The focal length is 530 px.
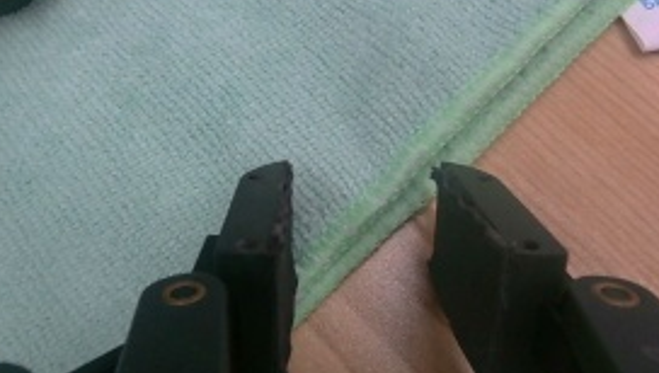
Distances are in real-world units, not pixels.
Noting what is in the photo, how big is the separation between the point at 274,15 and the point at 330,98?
27 millimetres

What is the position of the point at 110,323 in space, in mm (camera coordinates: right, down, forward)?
(-37, 23, 89)

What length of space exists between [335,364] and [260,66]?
6.2 cm

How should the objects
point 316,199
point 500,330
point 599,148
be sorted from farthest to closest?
point 599,148
point 316,199
point 500,330

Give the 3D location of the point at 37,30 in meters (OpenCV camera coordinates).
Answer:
(-0.073, -0.039, 0.129)

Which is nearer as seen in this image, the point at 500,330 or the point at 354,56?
the point at 500,330

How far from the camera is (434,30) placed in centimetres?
12.2

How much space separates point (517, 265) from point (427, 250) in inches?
1.78

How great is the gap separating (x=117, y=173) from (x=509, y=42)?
0.089m

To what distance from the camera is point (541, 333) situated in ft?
0.233

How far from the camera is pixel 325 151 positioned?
0.103 metres

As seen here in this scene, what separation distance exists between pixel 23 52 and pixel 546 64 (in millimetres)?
127

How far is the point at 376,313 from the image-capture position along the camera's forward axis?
0.356 feet

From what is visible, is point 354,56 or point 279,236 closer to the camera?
point 279,236

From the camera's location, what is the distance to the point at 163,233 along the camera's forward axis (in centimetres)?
9.5

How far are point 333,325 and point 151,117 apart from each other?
0.055 m

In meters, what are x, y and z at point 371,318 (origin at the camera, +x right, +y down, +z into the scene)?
(0.009, 0.027, 0.108)

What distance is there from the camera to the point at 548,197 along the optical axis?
0.117m

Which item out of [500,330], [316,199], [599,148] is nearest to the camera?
[500,330]

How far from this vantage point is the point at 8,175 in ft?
0.326

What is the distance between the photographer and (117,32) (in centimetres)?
11.6

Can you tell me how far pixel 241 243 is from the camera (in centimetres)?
7.0
